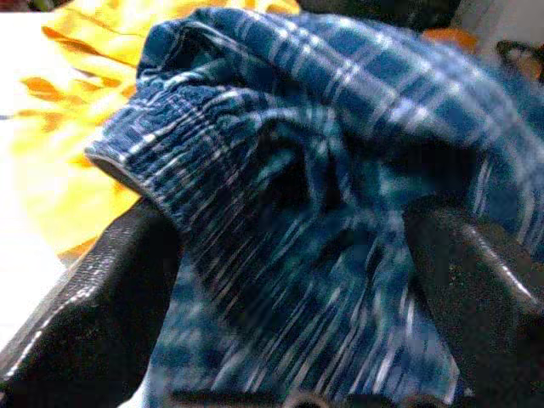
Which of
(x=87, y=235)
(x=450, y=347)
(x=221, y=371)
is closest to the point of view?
(x=450, y=347)

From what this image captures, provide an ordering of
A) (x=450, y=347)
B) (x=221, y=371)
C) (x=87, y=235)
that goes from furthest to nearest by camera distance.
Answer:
(x=87, y=235), (x=221, y=371), (x=450, y=347)

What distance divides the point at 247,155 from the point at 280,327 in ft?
0.174

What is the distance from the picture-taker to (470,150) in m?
0.080

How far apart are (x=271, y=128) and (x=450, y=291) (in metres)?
0.062

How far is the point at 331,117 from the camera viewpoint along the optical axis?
0.326 ft

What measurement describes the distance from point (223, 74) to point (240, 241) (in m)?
0.050

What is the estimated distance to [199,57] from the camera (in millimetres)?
106

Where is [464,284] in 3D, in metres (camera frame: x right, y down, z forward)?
(0.040, 0.017, 0.071)

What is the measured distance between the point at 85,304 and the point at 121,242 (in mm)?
14

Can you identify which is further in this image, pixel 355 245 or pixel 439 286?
pixel 355 245

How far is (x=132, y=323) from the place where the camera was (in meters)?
0.064

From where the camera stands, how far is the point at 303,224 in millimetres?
111

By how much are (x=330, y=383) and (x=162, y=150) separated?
0.265ft

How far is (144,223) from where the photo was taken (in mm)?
73

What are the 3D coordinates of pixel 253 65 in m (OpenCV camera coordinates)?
(-0.005, -0.040, 0.103)

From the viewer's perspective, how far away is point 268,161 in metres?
0.104

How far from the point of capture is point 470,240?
0.230 feet

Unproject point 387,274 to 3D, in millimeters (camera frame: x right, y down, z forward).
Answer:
(35, 23, 105)

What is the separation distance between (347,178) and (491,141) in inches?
1.52

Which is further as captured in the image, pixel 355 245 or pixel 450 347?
pixel 355 245

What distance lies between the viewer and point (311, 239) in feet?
0.362

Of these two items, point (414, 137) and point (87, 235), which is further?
point (87, 235)
